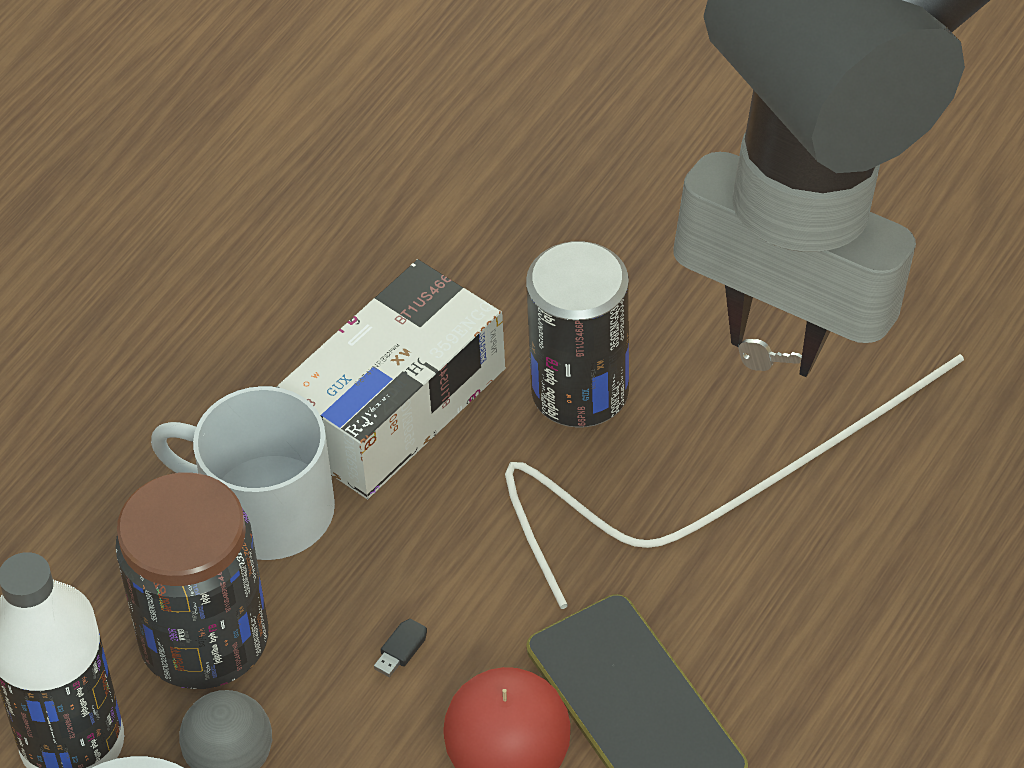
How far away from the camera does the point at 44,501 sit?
6.477 ft

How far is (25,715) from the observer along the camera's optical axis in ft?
5.842

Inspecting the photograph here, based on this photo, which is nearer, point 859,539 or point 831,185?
point 831,185

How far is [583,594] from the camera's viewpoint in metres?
1.914

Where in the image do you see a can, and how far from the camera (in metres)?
[578, 333], 1.914 metres

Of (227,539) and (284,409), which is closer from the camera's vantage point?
(227,539)

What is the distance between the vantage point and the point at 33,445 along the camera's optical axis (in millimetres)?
2003

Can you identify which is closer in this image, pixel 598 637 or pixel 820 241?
pixel 820 241

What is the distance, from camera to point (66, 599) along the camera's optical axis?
1742 mm

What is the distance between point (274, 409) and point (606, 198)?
0.321 metres

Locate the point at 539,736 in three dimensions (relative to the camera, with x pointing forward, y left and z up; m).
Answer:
(1.778, -0.016, -0.211)

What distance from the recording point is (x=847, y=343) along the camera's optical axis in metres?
2.034

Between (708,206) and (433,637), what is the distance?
44.4 centimetres

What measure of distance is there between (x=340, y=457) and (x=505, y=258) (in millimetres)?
223

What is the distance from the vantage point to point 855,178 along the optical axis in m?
1.514

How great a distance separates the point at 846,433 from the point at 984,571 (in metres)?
0.137

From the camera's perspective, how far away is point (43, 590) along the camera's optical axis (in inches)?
67.45

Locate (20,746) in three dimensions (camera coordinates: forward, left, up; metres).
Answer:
(1.826, 0.301, -0.222)

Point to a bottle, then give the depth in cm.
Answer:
[54,670], 174.1 cm
